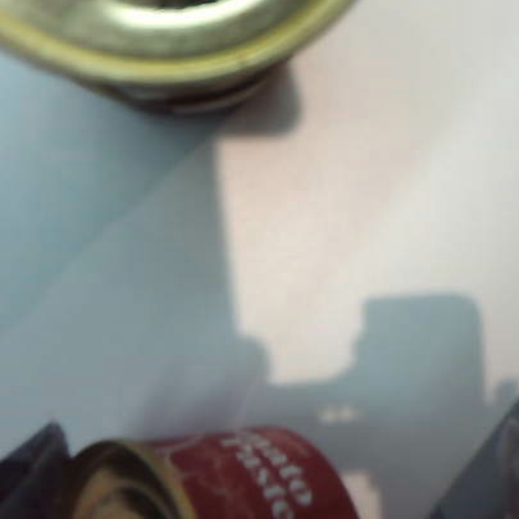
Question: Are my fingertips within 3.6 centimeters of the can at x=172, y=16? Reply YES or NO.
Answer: NO

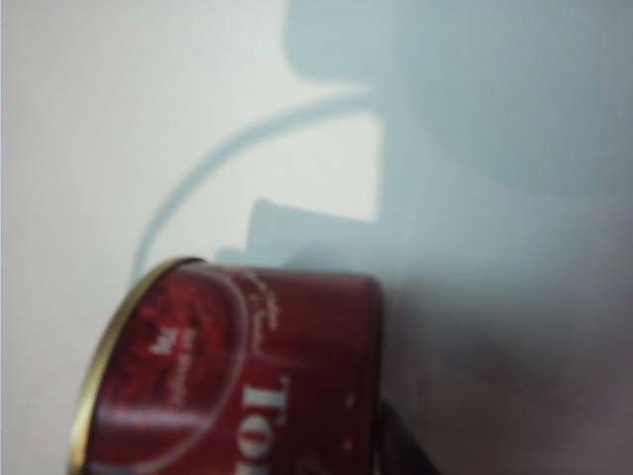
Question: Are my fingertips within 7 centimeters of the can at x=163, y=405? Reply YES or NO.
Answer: YES

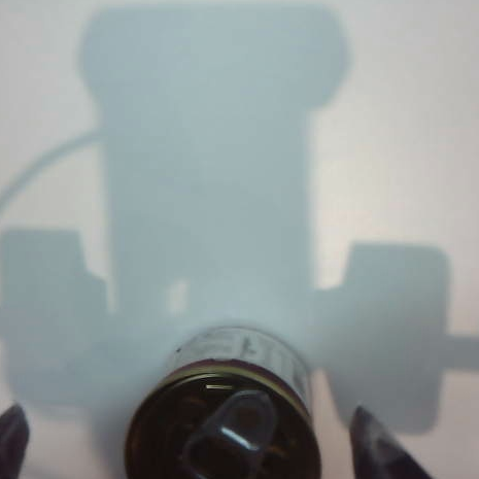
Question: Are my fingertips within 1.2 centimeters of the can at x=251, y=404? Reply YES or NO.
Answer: NO

